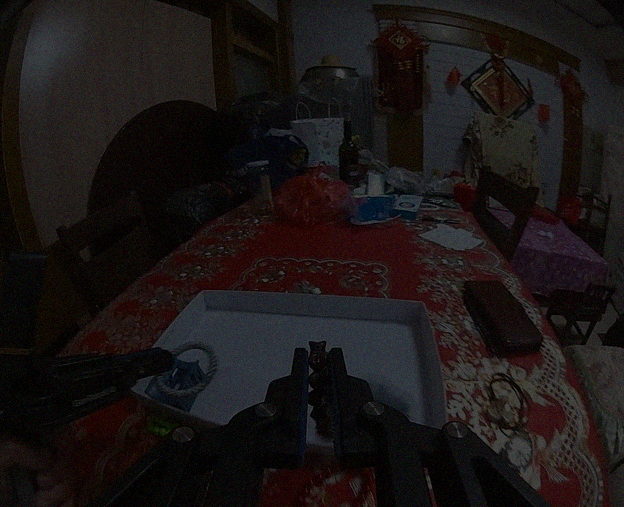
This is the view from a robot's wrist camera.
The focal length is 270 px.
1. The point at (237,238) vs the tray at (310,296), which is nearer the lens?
the tray at (310,296)
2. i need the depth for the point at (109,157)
approx. 848 millimeters
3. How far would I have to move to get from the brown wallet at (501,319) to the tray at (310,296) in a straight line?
approx. 285 millimeters
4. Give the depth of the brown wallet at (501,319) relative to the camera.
approx. 308 millimeters
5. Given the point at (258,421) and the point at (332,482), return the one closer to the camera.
the point at (258,421)
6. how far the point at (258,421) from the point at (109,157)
approx. 1244 millimeters
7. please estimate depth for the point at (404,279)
approx. 456 millimeters
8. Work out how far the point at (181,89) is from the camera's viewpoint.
approx. 1235 millimeters
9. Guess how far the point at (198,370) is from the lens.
approx. 268 millimeters
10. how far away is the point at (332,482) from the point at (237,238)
approx. 623 millimeters
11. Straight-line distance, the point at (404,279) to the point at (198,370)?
approx. 361 millimeters
